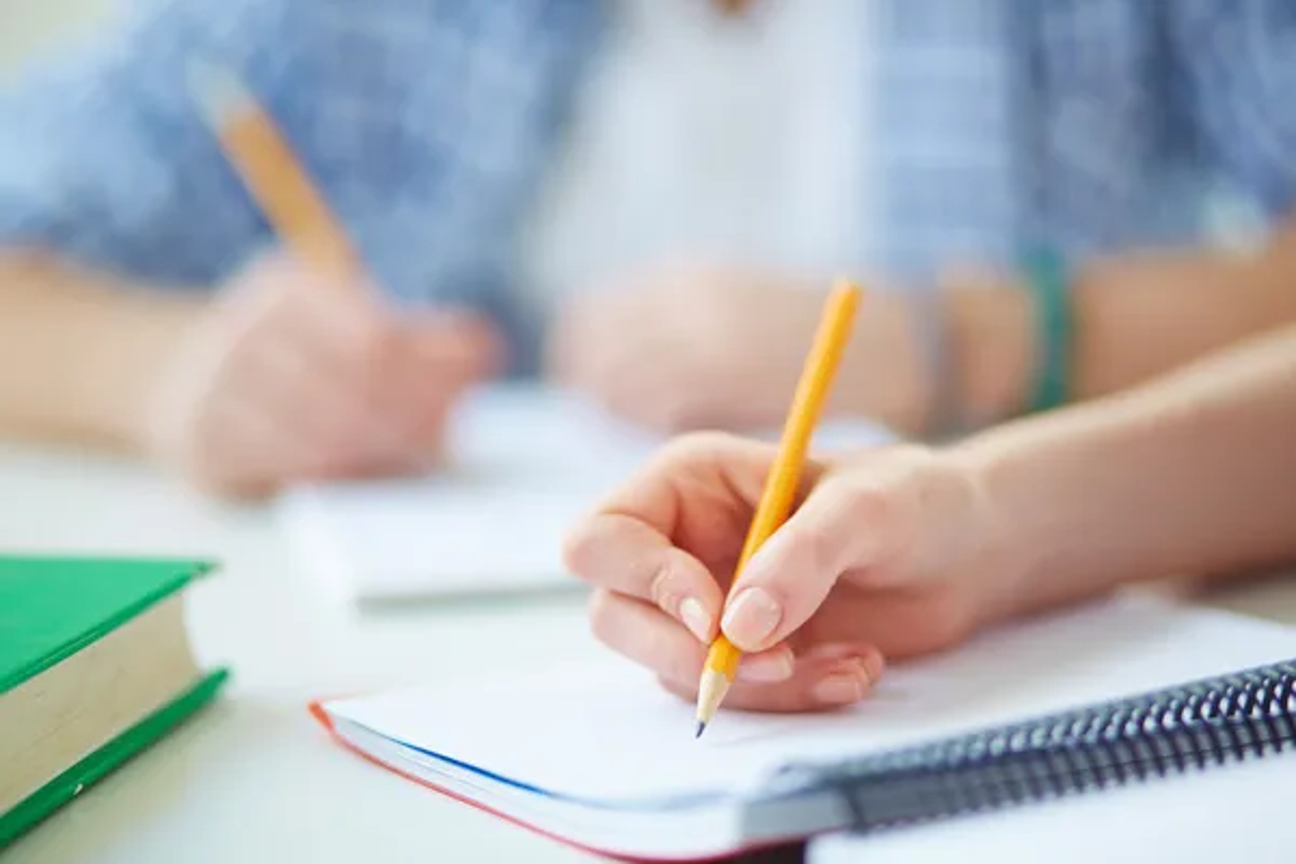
More than 2 cm wide: is that true of the yellow pencil seen at (x=783, y=476)? (yes/no) no
Who is nearer to the camera, the green bracelet seen at (x=1050, y=329) or the yellow pencil seen at (x=783, y=476)? Reply in plain English. The yellow pencil is closer to the camera.
Find the distance between the green bracelet seen at (x=1050, y=329) and the yellow pencil seen at (x=783, y=476). Reply in plain English. Looks like 48.9 cm.
